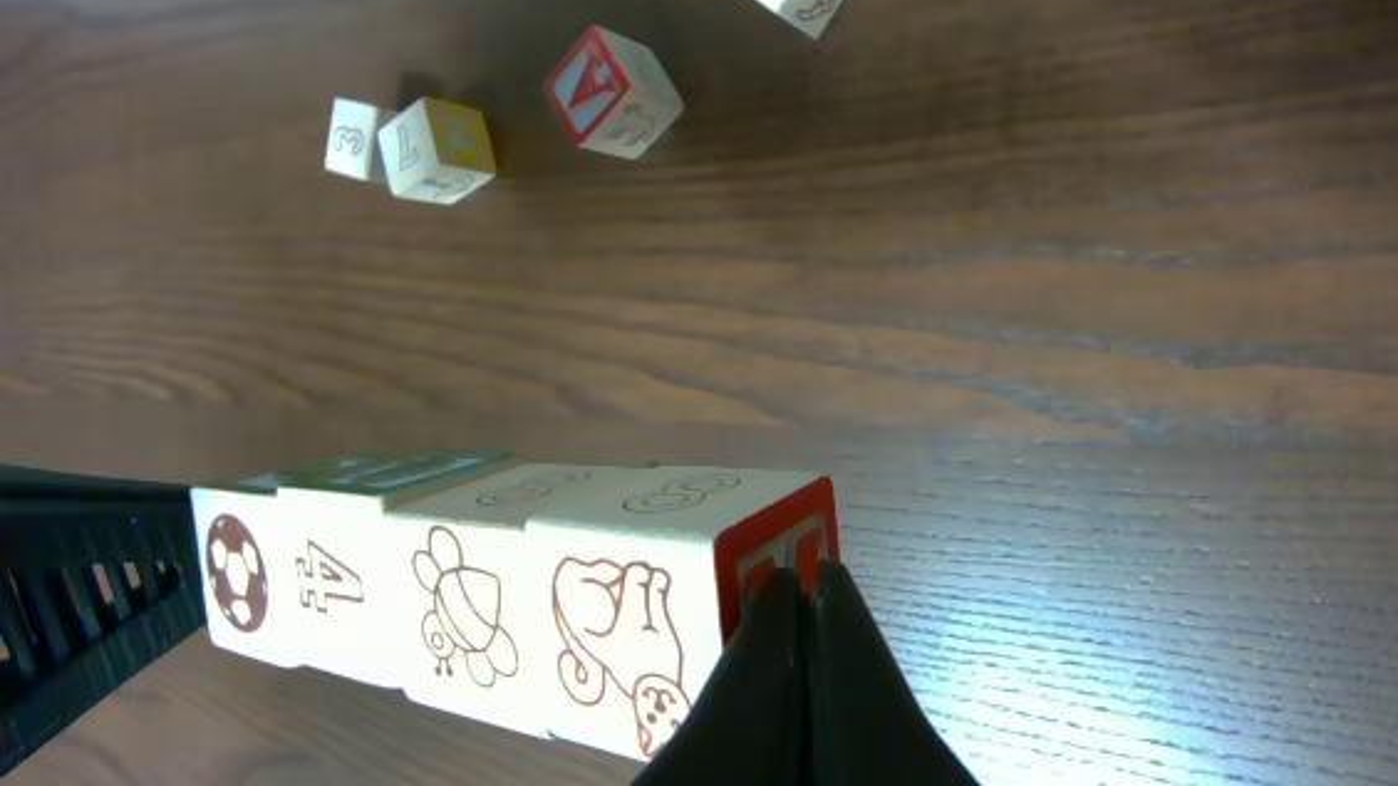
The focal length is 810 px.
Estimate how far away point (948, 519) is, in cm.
24.4
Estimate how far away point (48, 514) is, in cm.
14.5
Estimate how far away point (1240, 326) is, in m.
0.205
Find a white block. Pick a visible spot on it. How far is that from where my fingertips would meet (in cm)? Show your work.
Where the fingertips would meet: pixel (783, 632), depth: about 9.5 cm
White block: pixel (613, 100), depth: about 26.3 cm
Forward = object depth - fingertip depth = 26.3 - 9.5 = 16.8 cm
Right of the fingertips: about -5.6 cm
Down from the fingertips: about -11.2 cm
Straight-line distance = sqrt(forward^2 + right^2 + down^2) = sqrt(16.8^2 + (-5.6)^2 + (-11.2)^2) = 21.0 cm
